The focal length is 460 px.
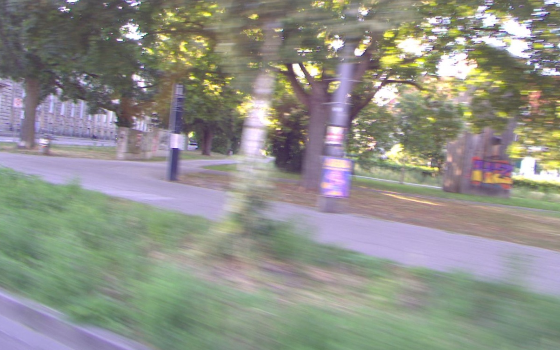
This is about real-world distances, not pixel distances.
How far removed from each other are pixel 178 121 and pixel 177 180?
6.07 feet

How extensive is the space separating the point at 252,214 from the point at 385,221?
18.7ft

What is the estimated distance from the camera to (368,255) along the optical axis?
6.46m

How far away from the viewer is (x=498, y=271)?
6236 millimetres

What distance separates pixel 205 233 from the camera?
6.70 m

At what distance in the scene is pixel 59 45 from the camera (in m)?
13.1

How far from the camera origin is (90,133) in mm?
80415

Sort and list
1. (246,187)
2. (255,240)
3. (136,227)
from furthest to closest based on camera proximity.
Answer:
(136,227) → (255,240) → (246,187)

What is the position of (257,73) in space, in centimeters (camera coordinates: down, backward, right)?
(-114, -540, -25)

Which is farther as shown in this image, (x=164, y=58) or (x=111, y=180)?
(x=164, y=58)

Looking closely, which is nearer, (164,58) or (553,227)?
(553,227)

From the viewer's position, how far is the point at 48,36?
46.7 feet

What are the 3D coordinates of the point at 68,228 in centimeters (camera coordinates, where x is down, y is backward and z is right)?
(63, -595, -254)

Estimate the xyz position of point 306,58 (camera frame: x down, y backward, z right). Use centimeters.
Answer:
(-141, -576, 35)

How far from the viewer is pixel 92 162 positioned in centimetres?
1974

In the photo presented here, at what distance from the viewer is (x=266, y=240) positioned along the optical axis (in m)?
5.48

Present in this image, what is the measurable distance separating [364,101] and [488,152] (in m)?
8.28

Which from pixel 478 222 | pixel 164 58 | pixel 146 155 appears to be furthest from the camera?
pixel 146 155

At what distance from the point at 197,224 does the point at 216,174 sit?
1331 cm

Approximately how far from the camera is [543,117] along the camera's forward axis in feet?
47.1

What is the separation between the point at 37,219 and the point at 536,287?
631 cm

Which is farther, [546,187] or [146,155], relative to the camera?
[546,187]

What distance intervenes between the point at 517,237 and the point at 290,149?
19200 mm
